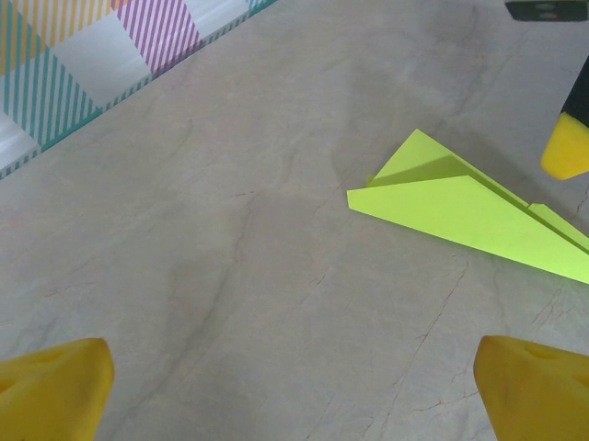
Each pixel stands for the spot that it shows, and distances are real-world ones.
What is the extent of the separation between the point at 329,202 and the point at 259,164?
0.085m

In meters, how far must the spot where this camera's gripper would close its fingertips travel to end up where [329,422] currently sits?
0.153

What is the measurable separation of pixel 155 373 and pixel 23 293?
0.547 feet

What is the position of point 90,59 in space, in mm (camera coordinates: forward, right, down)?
(446, -248, -203)

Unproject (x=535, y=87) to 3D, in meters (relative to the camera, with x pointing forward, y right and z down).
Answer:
(0.325, 0.224, -0.122)

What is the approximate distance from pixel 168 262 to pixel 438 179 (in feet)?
0.735

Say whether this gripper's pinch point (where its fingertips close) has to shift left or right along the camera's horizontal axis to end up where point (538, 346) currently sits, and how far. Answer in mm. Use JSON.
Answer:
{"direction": "right", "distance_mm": 56}

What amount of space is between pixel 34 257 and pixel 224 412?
25.2 centimetres

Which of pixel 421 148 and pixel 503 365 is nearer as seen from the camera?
pixel 503 365

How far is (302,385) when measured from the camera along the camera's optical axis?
0.232 metres

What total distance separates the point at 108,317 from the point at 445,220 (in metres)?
0.271

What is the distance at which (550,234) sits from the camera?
218 mm

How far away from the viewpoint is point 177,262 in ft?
1.008

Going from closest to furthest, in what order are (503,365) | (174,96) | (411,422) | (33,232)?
1. (503,365)
2. (411,422)
3. (33,232)
4. (174,96)

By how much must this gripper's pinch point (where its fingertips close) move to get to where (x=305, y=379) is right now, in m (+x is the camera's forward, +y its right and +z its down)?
(0.141, 0.009, 0.068)

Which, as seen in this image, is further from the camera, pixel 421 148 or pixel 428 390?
pixel 421 148

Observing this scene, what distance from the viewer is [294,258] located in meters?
0.284

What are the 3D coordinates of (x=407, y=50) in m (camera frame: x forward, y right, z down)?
(0.394, 0.130, -0.188)

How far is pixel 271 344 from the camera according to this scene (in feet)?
0.824

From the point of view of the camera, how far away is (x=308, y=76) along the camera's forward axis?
40.6 centimetres

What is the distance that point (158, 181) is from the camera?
1.204 ft

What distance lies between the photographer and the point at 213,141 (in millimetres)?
382

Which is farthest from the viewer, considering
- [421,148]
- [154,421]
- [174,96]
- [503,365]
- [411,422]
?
[174,96]

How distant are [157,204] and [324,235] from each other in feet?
0.555

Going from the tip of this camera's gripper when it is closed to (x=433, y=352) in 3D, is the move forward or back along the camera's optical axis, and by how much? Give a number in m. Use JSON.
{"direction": "forward", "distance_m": 0.133}

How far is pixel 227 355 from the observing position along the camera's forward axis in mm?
254

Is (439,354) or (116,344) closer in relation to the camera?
(439,354)
